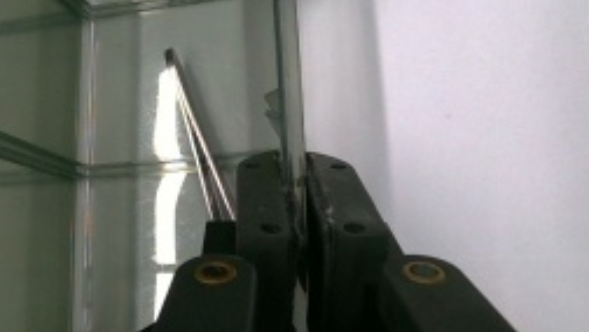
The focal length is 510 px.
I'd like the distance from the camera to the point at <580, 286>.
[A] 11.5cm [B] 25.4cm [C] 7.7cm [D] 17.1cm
A
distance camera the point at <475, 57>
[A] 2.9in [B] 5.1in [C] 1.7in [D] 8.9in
B
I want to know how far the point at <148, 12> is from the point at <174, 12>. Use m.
0.008m
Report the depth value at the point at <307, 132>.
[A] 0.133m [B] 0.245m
A
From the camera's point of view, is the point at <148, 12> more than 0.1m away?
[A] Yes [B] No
A
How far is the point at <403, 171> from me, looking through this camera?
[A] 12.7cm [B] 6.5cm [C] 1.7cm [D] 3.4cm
A
